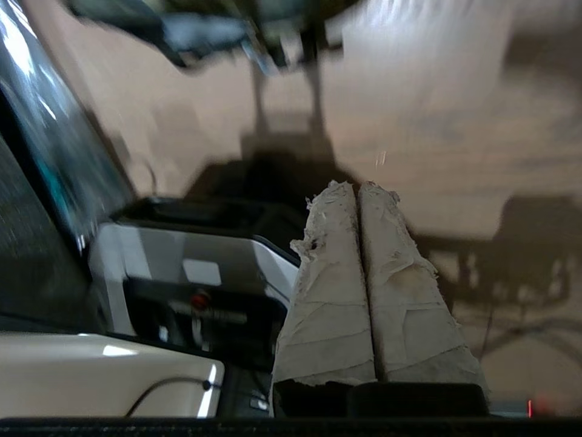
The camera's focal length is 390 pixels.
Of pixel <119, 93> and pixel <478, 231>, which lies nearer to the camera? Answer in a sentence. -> The nearer one is pixel <478, 231>.
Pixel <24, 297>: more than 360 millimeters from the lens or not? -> yes
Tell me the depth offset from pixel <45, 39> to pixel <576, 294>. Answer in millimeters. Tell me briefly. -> Estimated -123 millimeters.
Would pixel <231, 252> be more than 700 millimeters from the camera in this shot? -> no
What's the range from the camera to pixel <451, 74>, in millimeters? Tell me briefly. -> Somewhere near 527 millimeters.
